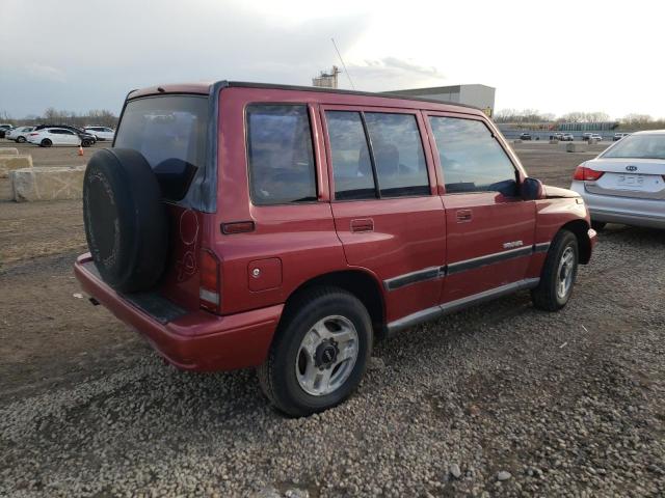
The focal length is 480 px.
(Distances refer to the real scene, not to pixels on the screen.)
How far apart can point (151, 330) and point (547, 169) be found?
1992 centimetres

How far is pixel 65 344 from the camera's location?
3.74m

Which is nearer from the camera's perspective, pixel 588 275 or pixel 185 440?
pixel 185 440

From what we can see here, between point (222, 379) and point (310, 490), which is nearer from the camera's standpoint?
point (310, 490)

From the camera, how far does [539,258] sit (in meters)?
4.26

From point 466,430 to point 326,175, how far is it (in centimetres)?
169

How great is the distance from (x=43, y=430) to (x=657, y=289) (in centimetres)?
572

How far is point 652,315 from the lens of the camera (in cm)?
446

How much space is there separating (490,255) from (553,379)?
993mm

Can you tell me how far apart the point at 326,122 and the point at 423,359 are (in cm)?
191

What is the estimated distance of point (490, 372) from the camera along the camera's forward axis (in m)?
3.42

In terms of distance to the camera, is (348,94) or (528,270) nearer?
(348,94)

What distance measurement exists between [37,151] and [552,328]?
107ft

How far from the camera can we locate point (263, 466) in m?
2.47

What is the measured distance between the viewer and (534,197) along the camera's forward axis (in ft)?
12.8

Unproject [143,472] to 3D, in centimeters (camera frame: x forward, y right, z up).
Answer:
(240, -95, -112)

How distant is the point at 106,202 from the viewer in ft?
8.66

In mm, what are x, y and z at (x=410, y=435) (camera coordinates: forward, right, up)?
(2715, 446, -1061)

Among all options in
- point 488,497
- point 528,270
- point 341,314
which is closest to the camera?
point 488,497

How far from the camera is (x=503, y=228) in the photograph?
3.80 meters

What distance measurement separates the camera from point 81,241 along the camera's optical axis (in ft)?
22.6

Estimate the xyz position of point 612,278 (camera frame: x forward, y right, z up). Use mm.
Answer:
(5543, 3251, -344)

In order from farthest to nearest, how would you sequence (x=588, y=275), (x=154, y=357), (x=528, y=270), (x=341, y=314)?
(x=588, y=275) > (x=528, y=270) > (x=154, y=357) > (x=341, y=314)
